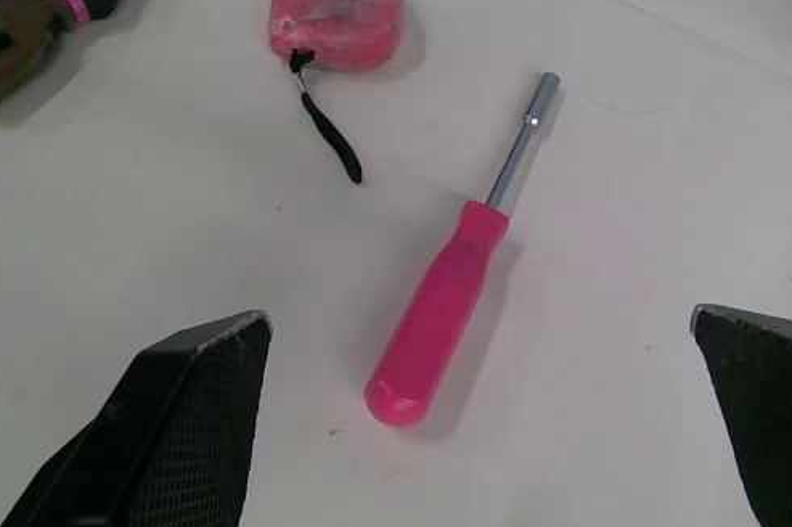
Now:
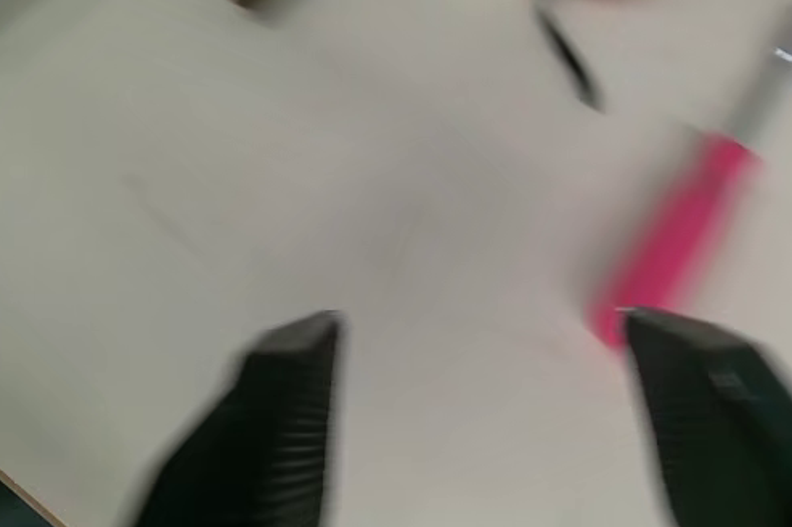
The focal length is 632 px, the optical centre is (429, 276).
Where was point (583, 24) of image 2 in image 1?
[343, 104]
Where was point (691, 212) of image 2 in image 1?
[452, 280]
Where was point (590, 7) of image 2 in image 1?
[350, 86]
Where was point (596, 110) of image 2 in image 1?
[362, 185]
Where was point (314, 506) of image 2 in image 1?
on the gripper
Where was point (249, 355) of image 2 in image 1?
on the gripper
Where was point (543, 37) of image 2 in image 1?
[308, 117]
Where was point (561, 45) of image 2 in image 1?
[324, 126]
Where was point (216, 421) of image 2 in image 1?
on the gripper
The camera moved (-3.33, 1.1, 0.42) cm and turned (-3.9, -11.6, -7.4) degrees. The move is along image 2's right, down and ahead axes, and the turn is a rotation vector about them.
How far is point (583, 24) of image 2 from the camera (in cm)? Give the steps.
Same point in image 1: (343, 104)
Lens distortion: small
Corrected for the turn = (343, 104) rotated by (3.9, 11.6, 7.4) degrees = (497, 56)
Disparity in x = 497 - 583 = -86 px
Pixels from centre = 497 - 429 = 68 px
Depth = (focal length * move right - pixels from centre * move ahead) / disparity = (632 * (-3.33) - 68 * 0.42) / (-86) = (-2104.56 - 28.56) / (-86) = -2133.12 / (-86) = 24.8 cm
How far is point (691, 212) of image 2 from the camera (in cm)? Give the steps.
Same point in image 1: (452, 280)
Lens distortion: small
Corrected for the turn = (452, 280) rotated by (3.9, 11.6, 7.4) degrees = (585, 248)
Disparity in x = 585 - 691 = -106 px
Pixels from centre = 585 - 429 = 156 px
Depth = (focal length * move right - pixels from centre * move ahead) / disparity = (632 * (-3.33) - 156 * 0.42) / (-106) = (-2104.56 - 65.52) / (-106) = -2170.08 / (-106) = 20.5 cm
